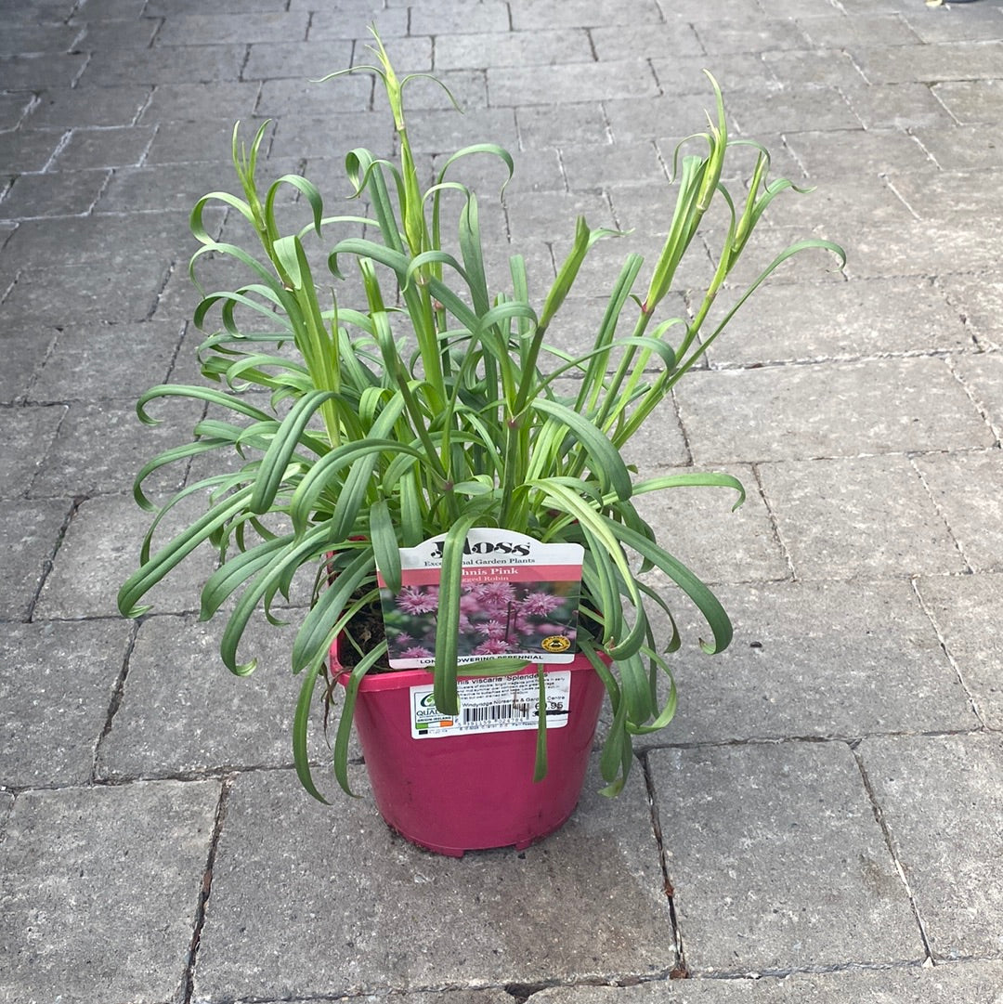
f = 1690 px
the potted plant at (444, 471) how wide
Report lengths in inches. Digits only.

13.9

Let's figure out how wide the pink plastic pot is. Report lengths in inches. Digits only.

5.4

Along its longest axis, how long is the white sticker in inches? Digits only.

3.7

